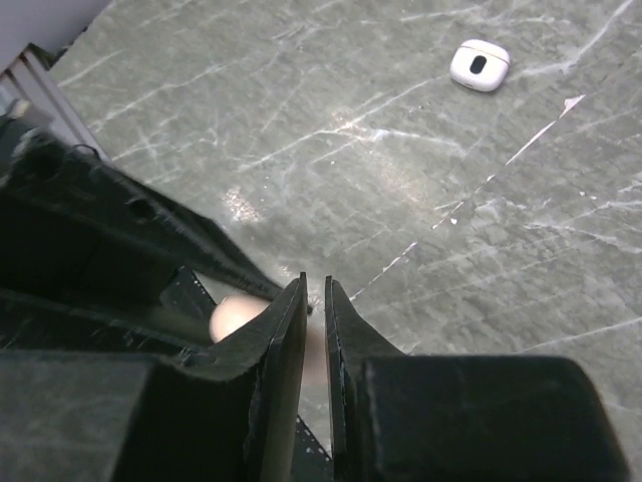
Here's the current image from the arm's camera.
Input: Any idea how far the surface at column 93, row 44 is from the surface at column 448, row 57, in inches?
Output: About 18.1 in.
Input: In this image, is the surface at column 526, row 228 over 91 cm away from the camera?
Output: Nope.
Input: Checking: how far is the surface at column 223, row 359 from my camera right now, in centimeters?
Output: About 7.4 cm.
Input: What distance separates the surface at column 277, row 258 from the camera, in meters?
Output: About 0.438 m.
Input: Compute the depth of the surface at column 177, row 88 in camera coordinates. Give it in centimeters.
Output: About 48.8 cm.
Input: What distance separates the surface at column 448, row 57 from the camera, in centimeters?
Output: About 41.6 cm.
